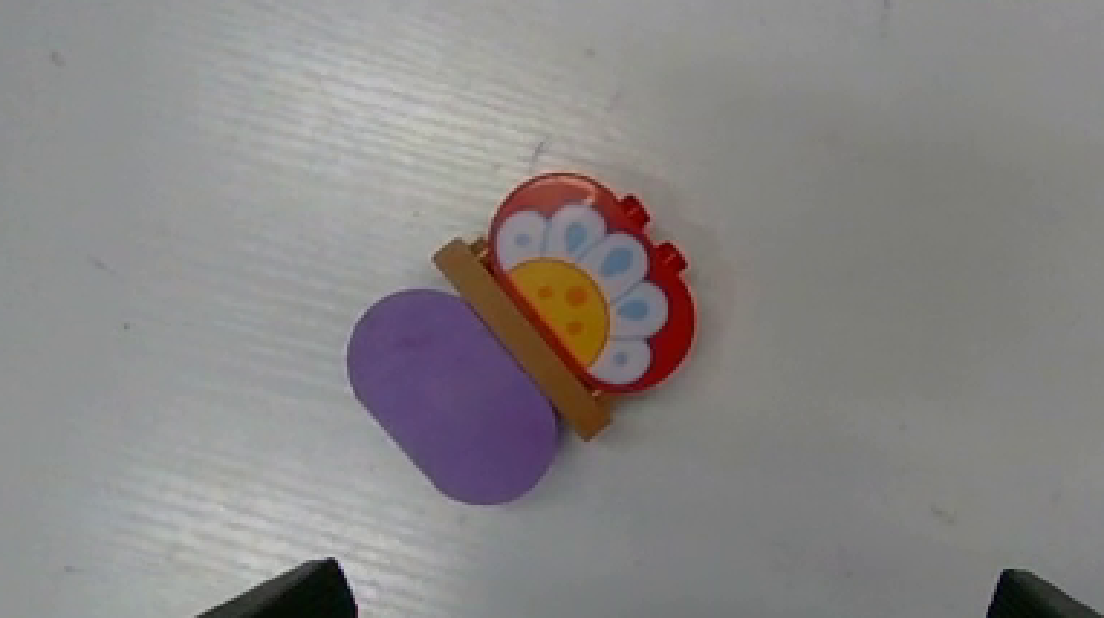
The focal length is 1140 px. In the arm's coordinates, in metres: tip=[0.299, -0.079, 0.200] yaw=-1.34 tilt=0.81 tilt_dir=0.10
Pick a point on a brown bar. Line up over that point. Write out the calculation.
Brown bar: pixel (588, 414)
Going straight down, the gripper lands at: (609, 456)
Gap right in the image ≈ -0.006 m
Gap up in the image ≈ 0.015 m
Image right, in the arm's axes = (cos(yaw), sin(yaw)) = (cos(-1.34), sin(-1.34)) = (0.229, -0.973)
Image up, in the arm's axes = (-sin(yaw), cos(yaw)) = (0.973, 0.229)
Move = gap right × image right + gap up × image up = -0.006 × (0.229, -0.973) + 0.015 × (0.973, 0.229) = (0.013, 0.009) m
Goal = tip + move = (0.299, -0.079) + (0.013, 0.009) = (0.312, -0.070) m
Length of the move = √(0.013² + 0.009²) = 0.016 m
Lined up already (within 0.02 m)? 0.016 < 0.02, so yes
